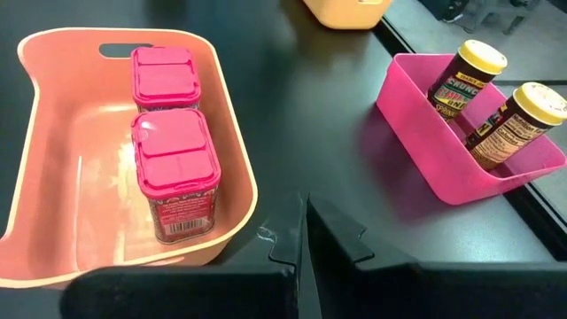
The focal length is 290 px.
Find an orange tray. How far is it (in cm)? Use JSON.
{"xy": [80, 230], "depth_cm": 21.4}
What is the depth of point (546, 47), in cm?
289.7
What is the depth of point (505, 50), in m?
2.651
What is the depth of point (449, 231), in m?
0.291
